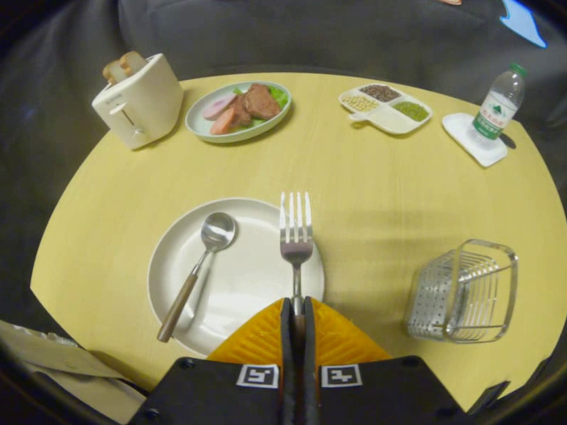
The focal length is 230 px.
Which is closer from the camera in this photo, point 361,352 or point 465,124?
point 361,352

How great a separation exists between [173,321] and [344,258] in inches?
8.62

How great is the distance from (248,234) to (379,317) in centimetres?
19.8

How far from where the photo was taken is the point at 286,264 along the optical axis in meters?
0.27

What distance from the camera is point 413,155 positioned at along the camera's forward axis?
331 mm

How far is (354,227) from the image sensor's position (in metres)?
0.29

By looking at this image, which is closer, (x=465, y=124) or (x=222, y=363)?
(x=222, y=363)

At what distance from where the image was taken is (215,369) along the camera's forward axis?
0.06 m

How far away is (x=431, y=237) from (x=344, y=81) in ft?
1.52

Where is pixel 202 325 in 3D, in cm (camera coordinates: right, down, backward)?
(-9.9, 15.4, -23.8)

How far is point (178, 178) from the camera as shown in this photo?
14.73 inches

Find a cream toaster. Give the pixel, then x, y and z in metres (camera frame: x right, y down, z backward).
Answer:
[139,102], at (-0.269, -0.230, -0.322)

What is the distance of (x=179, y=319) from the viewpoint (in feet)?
0.78

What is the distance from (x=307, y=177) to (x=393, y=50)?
0.48m

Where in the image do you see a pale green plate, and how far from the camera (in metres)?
(205, 127), 0.425 metres

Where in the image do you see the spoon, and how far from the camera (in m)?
(200, 262), 0.263 m

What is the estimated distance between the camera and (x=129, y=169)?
1.359 feet

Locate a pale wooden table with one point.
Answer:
(381,191)

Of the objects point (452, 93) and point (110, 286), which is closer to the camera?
point (110, 286)

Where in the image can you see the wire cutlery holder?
[463,292]

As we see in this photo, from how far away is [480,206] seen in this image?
0.27 m

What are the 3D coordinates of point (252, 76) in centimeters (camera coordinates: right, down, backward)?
(-9.4, -43.0, -54.1)

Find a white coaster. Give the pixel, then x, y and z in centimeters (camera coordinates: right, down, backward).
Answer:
(474,137), at (36.4, -16.8, -31.6)
